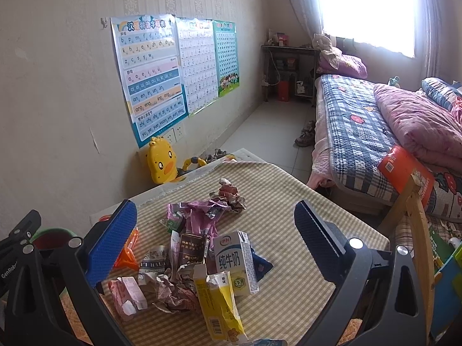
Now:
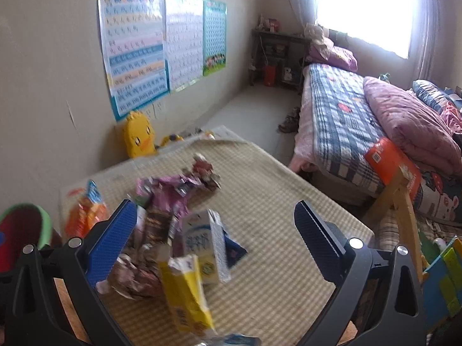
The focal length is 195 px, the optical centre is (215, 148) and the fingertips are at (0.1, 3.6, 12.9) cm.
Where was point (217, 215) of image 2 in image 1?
[245, 235]
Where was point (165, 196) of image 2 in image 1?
[196, 220]
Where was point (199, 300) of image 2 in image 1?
[232, 310]
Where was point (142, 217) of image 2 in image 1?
[176, 240]
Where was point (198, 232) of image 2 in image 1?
[229, 251]
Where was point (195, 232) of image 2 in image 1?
[226, 251]
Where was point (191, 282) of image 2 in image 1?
[226, 295]
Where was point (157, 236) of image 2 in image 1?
[191, 256]
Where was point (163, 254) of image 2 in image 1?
[199, 272]
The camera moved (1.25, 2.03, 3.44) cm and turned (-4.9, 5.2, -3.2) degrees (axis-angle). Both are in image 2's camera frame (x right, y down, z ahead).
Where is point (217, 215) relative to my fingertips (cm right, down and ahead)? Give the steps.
In image 1: (245, 235)
Lens distortion: small
With the camera's turn undone = (245, 235) rotated by (4.9, -5.2, 3.2) degrees = (222, 216)
Parallax in x = 222 - 217 = 5 px, too small to triangulate
Depth: about 29.0 cm
Right of the camera: about 0.2 cm
Down from the camera: about 10.4 cm
From the fingertips = (right, down, depth) - fingertips = (0.2, 10.4, 29.0) - (0.1, 3.6, 12.9) = (0.1, 6.8, 16.1) cm
Between the fingers? no
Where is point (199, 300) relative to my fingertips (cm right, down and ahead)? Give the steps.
In image 1: (232, 310)
Lens distortion: too large to triangulate
Depth: about 17.5 cm
Right of the camera: about -1.9 cm
Down from the camera: about 17.7 cm
From the fingertips = (right, down, depth) - fingertips = (-1.9, 17.7, 17.5) - (0.1, 3.6, 12.9) = (-2.0, 14.1, 4.6) cm
Between the fingers? no
